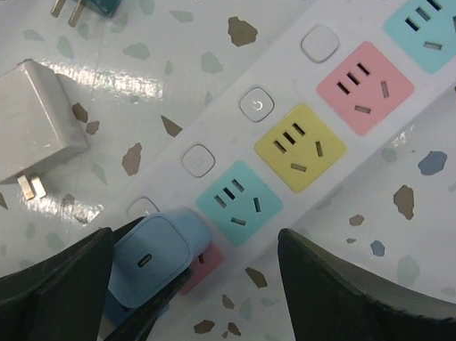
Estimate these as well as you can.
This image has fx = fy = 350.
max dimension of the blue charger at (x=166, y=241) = 5 centimeters
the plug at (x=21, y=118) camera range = 20 centimeters
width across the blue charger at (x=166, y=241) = 3 centimeters
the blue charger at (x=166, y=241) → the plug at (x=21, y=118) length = 12 centimeters
